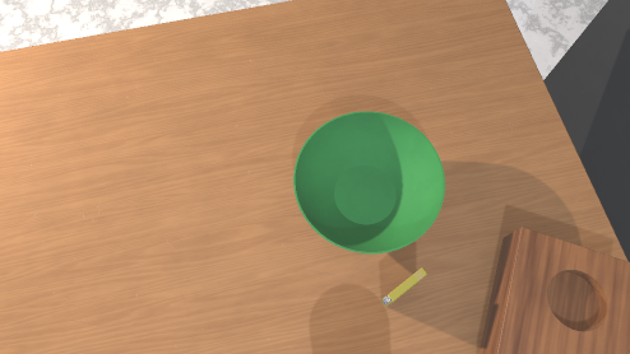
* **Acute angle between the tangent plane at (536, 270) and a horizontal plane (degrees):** 0
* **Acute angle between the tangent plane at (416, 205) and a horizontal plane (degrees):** 50
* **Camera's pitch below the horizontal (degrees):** 70
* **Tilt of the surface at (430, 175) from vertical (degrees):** 31
